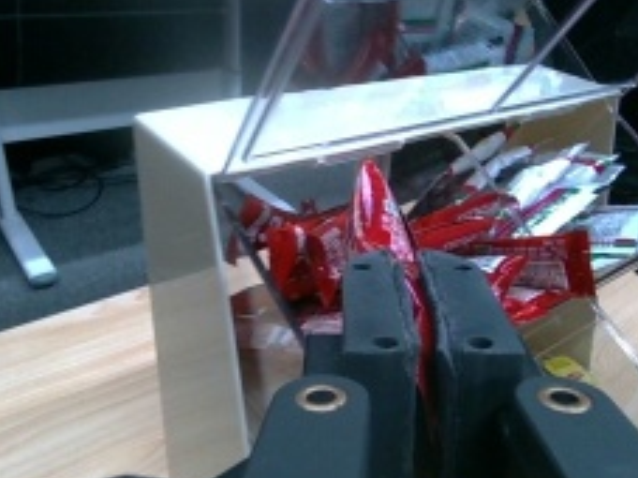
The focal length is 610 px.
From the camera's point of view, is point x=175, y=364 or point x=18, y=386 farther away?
Point x=18, y=386.
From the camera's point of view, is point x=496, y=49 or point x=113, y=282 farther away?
Point x=113, y=282.
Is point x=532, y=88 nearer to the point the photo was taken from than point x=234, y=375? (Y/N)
N.
